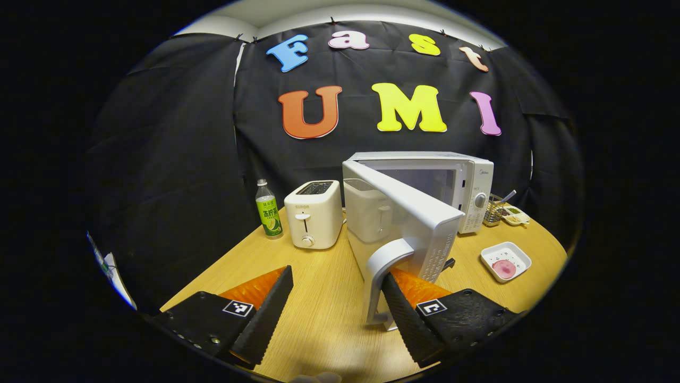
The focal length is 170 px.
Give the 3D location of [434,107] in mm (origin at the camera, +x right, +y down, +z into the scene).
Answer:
(450, -463, 615)

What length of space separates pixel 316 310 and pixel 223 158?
0.751m

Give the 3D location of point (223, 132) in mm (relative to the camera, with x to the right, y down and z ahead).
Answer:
(-531, -320, 604)

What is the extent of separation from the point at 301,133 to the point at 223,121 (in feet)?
1.296

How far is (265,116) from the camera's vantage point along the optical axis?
67.2cm

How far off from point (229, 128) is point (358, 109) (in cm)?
60.8

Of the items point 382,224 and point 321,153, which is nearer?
point 382,224

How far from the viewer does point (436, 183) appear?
0.470 metres

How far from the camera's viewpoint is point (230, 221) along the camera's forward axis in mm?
681

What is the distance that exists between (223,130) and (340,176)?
611 millimetres

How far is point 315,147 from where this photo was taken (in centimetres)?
71.5

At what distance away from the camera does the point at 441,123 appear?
0.630 meters

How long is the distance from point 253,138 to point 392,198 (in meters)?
0.771

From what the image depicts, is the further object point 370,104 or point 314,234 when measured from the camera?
point 370,104

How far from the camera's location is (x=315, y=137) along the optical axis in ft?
2.314

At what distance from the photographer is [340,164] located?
728 millimetres

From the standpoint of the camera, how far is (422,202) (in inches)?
5.00

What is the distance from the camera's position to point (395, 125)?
669 millimetres

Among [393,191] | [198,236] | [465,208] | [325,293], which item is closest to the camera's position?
[393,191]

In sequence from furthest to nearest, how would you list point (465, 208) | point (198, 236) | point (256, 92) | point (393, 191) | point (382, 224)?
1. point (256, 92)
2. point (198, 236)
3. point (465, 208)
4. point (382, 224)
5. point (393, 191)

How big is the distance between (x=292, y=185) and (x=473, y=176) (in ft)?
2.284

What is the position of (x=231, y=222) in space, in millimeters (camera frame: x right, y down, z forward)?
(-512, 152, 685)

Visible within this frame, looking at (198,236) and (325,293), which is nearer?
(325,293)
